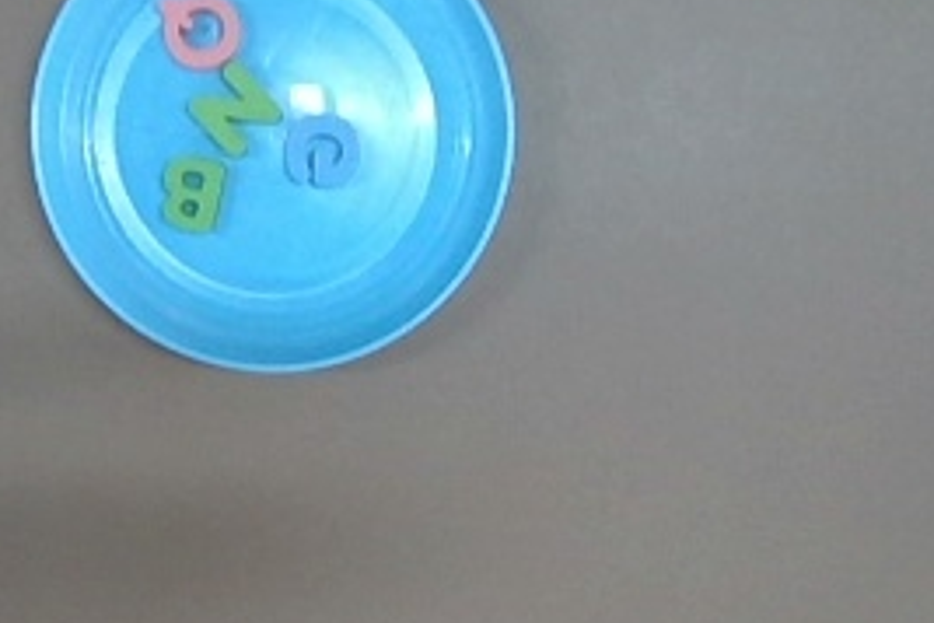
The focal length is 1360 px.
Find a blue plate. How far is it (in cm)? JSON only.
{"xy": [271, 85], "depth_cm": 57.1}
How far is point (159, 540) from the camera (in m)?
0.588
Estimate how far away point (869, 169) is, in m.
0.578
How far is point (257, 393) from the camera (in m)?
0.584
